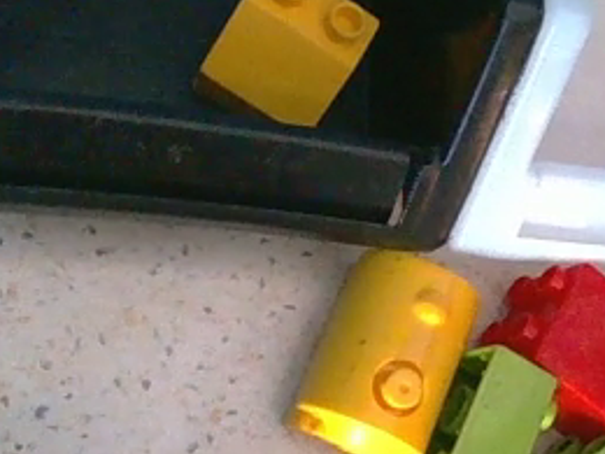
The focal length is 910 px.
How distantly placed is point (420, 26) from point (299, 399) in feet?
0.317

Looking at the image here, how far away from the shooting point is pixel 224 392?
0.229m

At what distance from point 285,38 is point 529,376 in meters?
0.102

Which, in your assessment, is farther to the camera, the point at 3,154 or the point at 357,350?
the point at 357,350

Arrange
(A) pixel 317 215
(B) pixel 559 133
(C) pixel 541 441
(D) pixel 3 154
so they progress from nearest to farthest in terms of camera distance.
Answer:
(D) pixel 3 154, (A) pixel 317 215, (C) pixel 541 441, (B) pixel 559 133

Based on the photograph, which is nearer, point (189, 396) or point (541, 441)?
point (189, 396)

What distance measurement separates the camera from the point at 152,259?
0.231 metres

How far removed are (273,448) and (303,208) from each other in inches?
2.49

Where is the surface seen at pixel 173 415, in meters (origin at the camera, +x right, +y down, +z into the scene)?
(-0.031, 0.046, 0.224)

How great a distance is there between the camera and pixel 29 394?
217 mm

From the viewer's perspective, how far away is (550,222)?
22.3 centimetres

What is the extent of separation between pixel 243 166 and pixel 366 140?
2.8 centimetres

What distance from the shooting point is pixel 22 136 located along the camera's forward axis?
0.188 metres

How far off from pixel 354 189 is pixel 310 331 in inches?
1.87

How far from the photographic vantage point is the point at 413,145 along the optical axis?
20.9cm

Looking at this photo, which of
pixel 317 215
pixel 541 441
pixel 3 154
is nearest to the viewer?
pixel 3 154

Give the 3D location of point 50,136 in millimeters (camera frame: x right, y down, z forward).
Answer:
(-50, -18, 190)

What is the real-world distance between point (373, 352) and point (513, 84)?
0.229ft

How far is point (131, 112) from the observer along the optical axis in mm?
192

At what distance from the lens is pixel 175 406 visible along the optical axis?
0.738ft

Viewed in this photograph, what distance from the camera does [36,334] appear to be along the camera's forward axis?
220 millimetres

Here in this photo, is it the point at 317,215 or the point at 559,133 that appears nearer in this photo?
the point at 317,215

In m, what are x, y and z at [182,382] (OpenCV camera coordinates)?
(-0.029, 0.038, 0.227)
